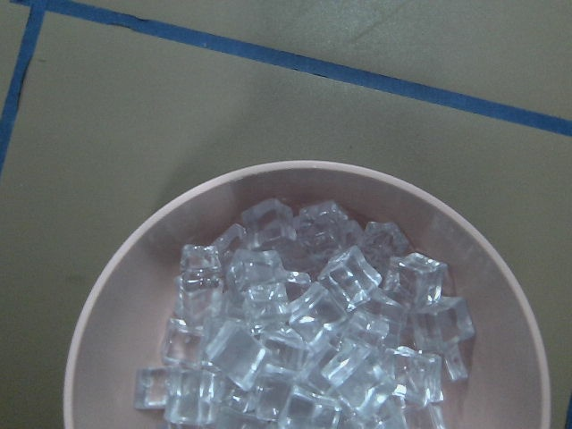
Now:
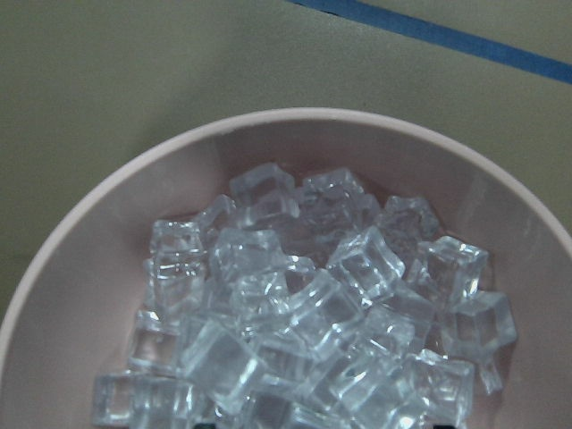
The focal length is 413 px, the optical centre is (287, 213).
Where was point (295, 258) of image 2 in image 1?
[295, 274]
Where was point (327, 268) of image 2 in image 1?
[319, 280]
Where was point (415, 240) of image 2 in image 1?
[388, 256]
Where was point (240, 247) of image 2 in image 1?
[250, 264]
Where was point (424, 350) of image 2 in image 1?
[402, 347]
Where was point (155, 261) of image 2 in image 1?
[184, 277]
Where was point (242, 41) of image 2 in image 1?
[250, 100]
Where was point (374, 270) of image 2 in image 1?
[355, 281]
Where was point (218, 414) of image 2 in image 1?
[235, 398]
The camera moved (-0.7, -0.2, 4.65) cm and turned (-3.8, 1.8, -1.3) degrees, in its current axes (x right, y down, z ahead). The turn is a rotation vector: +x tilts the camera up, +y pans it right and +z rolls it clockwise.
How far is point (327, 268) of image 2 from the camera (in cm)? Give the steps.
In image 1: (319, 280)
Lens distortion: small
Corrected for the turn = (319, 280) rotated by (3.8, -1.8, 1.3) degrees = (305, 253)
Parallax in x = 305 - 327 = -22 px
Pixels from centre = 305 - 287 = 18 px
Depth = (focal length * move right - pixels from centre * move ahead) / parallax = (413 * (-0.7) - 18 * 4.65) / (-22) = (-289.1 - 83.7) / (-22) = -372.8 / (-22) = 16.9 cm
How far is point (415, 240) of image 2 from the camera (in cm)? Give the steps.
In image 1: (388, 256)
Lens distortion: small
Corrected for the turn = (388, 256) rotated by (3.8, -1.8, 1.3) degrees = (373, 230)
Parallax in x = 373 - 415 = -42 px
Pixels from centre = 373 - 287 = 86 px
Depth = (focal length * move right - pixels from centre * move ahead) / parallax = (413 * (-0.7) - 86 * 4.65) / (-42) = (-289.1 - 399.9) / (-42) = -689 / (-42) = 16.4 cm
